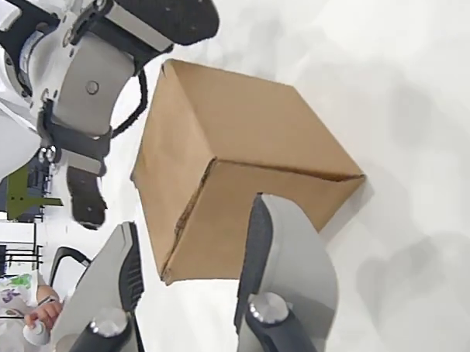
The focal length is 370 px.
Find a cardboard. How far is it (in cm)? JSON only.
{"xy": [222, 137], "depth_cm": 15.5}
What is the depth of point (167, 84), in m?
0.19
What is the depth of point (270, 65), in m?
0.24
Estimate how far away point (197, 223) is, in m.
0.17
